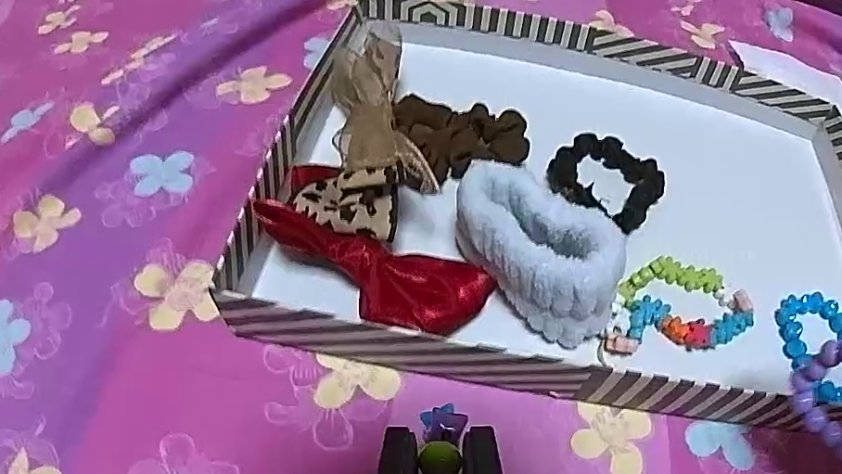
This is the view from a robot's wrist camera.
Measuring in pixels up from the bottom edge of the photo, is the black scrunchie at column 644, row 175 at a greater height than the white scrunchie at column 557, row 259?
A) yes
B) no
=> A
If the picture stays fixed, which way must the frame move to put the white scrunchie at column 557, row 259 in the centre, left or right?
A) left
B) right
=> B
